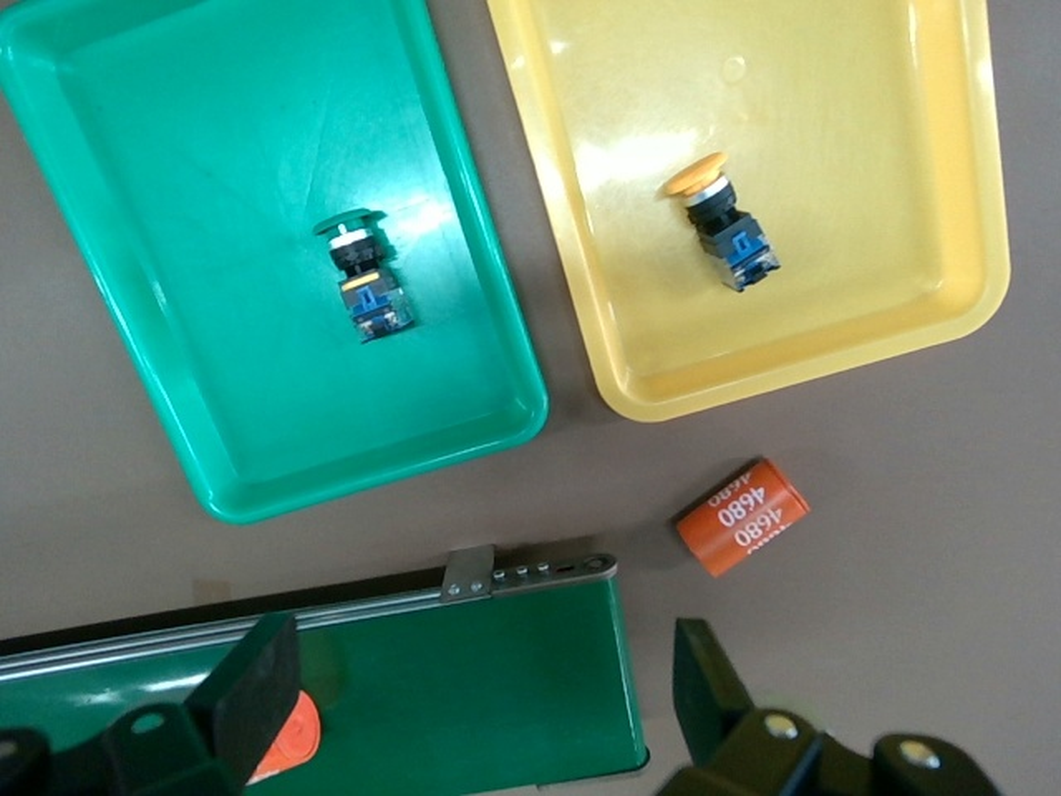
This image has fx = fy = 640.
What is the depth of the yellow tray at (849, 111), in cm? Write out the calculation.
True size ~ 26.9 cm
Opposite edges: (550, 213), (1000, 170)
Size in pixels = sqrt((1000 - 550)**2 + (213 - 170)**2) = 452 px
Depth = focal length * true size / size in pixels = 640 * 26.9 / 452 = 38.1 cm
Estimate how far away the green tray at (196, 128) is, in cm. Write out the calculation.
True size ~ 24.9 cm
Opposite edges: (95, 277), (471, 160)
Size in pixels = sqrt((471 - 95)**2 + (277 - 160)**2) = 394 px
Depth = focal length * true size / size in pixels = 640 * 24.9 / 394 = 40.4 cm
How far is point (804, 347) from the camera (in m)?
0.421
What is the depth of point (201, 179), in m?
0.408
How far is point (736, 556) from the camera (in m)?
0.432
